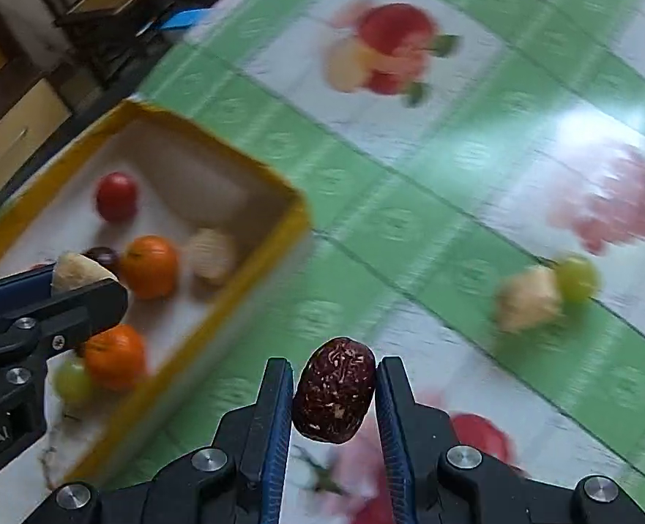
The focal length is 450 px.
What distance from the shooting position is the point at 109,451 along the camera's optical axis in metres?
0.18

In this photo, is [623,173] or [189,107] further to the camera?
[189,107]

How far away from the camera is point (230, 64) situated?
0.32 meters

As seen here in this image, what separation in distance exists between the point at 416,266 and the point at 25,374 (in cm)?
18.9

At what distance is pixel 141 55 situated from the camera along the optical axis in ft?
4.11

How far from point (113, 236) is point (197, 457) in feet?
0.78

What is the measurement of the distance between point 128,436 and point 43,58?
6.904 feet

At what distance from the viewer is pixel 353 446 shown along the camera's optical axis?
0.20m

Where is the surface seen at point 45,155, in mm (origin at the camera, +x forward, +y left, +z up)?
(354, 257, 98)

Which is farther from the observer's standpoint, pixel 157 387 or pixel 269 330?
pixel 269 330

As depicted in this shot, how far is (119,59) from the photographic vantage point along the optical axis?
166.5 centimetres

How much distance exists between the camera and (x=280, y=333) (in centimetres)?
23.1

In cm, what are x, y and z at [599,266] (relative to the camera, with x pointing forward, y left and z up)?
(20.9, -14.8, -0.3)

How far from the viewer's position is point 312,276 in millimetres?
244

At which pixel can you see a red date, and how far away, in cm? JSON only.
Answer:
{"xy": [334, 391], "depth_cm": 11.1}

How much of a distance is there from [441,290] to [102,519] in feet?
0.63

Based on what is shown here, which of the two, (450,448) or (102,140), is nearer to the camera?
(450,448)

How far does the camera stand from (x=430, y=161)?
0.27 m
